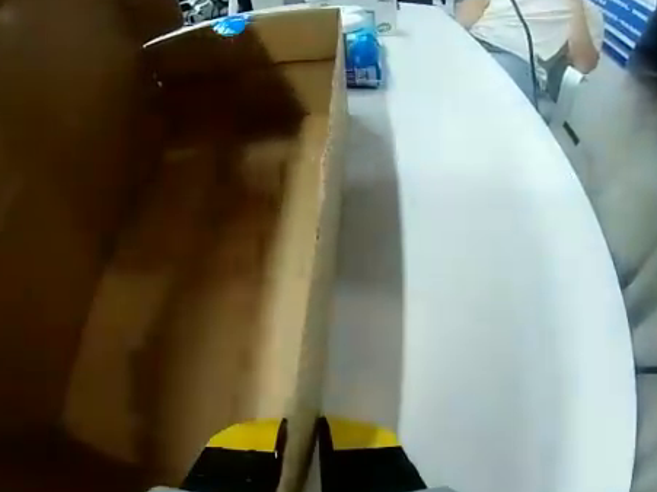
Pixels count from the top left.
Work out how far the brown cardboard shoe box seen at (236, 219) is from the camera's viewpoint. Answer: 17.1cm
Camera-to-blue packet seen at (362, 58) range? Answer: 22.8cm
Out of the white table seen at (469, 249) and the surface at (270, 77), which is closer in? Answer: The white table seen at (469, 249)
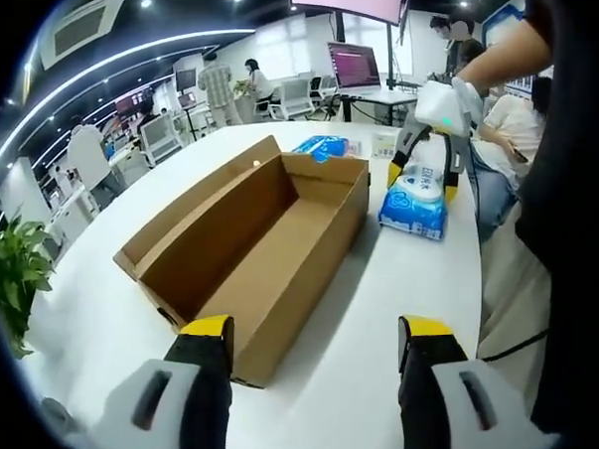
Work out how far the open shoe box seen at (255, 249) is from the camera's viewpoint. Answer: 30.5cm
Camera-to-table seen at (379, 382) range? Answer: 14.7cm
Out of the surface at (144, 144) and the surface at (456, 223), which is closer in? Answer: The surface at (456, 223)
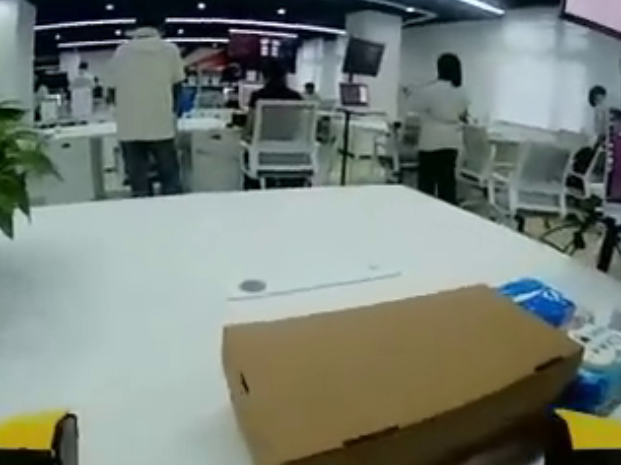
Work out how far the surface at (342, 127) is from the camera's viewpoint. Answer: 414.0cm
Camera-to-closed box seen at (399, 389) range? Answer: 27.8cm
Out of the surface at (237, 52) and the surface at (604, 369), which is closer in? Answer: The surface at (604, 369)
